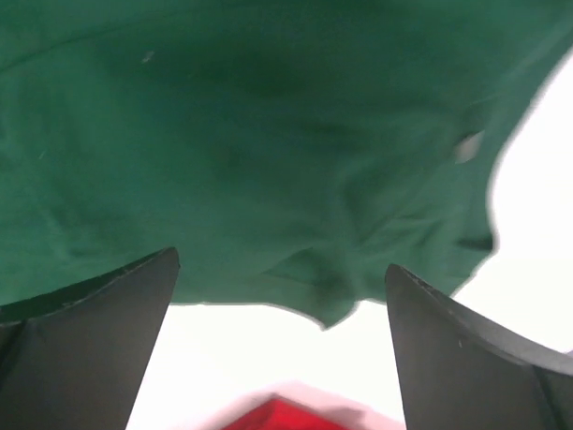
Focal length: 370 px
Is the point at (x=506, y=409) in front of the point at (x=487, y=139), as seen from the camera? (Y/N) Y
Which one is more in the foreground, the point at (x=183, y=28) or the point at (x=195, y=328)? the point at (x=183, y=28)
Estimate the real-world distance between the point at (x=300, y=43) and the point at (x=195, y=328). [centimetres] A rough figure will do. Don't use digits. nineteen centimetres
what is distance of the point at (x=88, y=126) to the camera
[centimetres] A rough figure will do. Don't use digits. seventeen centimetres
What depth does the camera see the point at (x=271, y=398) at, in centimetres? A rough figure will do. Don't use digits. thirty-one centimetres
